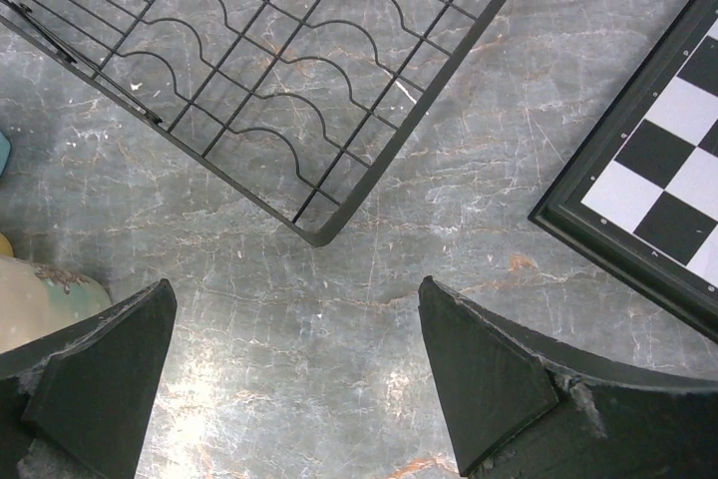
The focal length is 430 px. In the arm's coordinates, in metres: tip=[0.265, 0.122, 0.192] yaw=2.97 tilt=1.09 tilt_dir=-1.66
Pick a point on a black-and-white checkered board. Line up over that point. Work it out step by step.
Black-and-white checkered board: at (655, 194)
Going straight down, the gripper lands at: (333, 309)
Gap right in the picture: about 0.210 m
Gap up in the picture: about 0.070 m
Picture right, in the arm's axes = (cos(yaw), sin(yaw)) = (cos(2.97), sin(2.97)) = (-0.985, 0.171)
Picture up, in the arm's axes = (-sin(yaw), cos(yaw)) = (-0.171, -0.985)
Move = gap right * picture right + gap up * picture up = 0.210 * (-0.985, 0.171) + 0.070 * (-0.171, -0.985) = (-0.219, -0.033) m
Goal = tip + move = (0.265, 0.122) + (-0.219, -0.033) = (0.046, 0.089) m
Length of the move = sqrt((-0.219)^2 + (-0.033)^2) = 0.221 m
Lined up already (within 0.02 m)? 0.221 >= 0.02, so no
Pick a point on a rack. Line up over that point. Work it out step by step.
Rack: at (288, 87)
Going straight down, the gripper lands at: (333, 309)
Gap right in the picture: about -0.035 m
Gap up in the picture: about 0.184 m
Picture right, in the arm's axes = (cos(yaw), sin(yaw)) = (cos(2.97), sin(2.97)) = (-0.985, 0.171)
Picture up, in the arm's axes = (-sin(yaw), cos(yaw)) = (-0.171, -0.985)
Move = gap right * picture right + gap up * picture up = -0.035 * (-0.985, 0.171) + 0.184 * (-0.171, -0.985) = (0.003, -0.187) m
Goal = tip + move = (0.265, 0.122) + (0.003, -0.187) = (0.268, -0.065) m
Length of the move = sqrt(0.003^2 + (-0.187)^2) = 0.187 m
Lined up already (within 0.02 m)? 0.187 >= 0.02, so no
